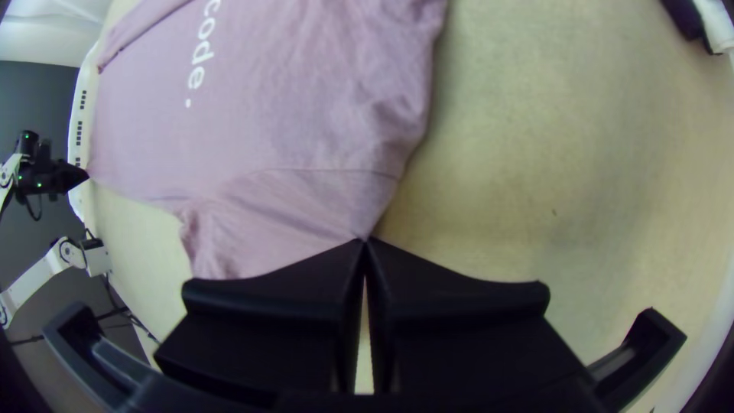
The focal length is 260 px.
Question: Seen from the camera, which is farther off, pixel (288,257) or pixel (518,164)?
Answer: pixel (288,257)

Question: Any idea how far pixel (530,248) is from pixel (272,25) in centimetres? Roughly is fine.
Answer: 21 centimeters

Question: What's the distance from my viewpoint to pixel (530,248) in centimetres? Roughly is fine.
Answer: 11 centimeters

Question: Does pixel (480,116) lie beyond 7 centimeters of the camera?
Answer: yes

